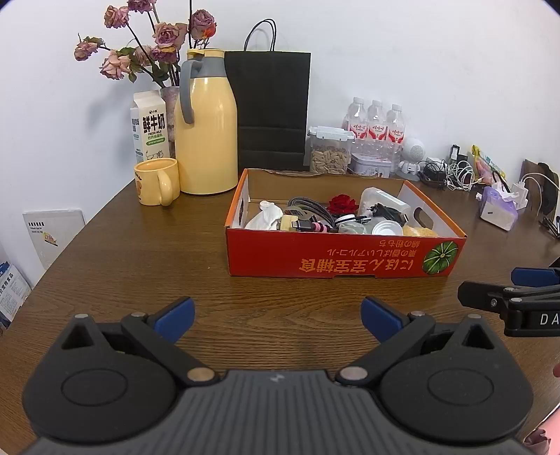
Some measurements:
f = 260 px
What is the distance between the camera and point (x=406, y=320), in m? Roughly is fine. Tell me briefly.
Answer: 0.10 meters.
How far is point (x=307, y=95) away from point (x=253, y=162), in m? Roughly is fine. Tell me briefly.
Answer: approx 0.22 meters
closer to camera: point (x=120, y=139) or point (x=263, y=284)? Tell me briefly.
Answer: Point (x=263, y=284) is closest.
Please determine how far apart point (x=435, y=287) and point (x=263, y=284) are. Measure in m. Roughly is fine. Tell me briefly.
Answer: Just about 0.24 meters.
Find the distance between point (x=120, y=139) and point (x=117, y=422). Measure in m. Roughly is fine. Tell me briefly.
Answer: Just about 0.87 meters.
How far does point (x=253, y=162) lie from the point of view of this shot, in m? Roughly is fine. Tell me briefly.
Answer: Around 0.65 meters.
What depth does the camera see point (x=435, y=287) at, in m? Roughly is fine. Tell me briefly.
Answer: The camera is 0.31 meters from point (x=435, y=287).
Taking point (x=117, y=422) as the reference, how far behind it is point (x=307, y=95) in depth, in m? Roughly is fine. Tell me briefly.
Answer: Approximately 0.53 meters.
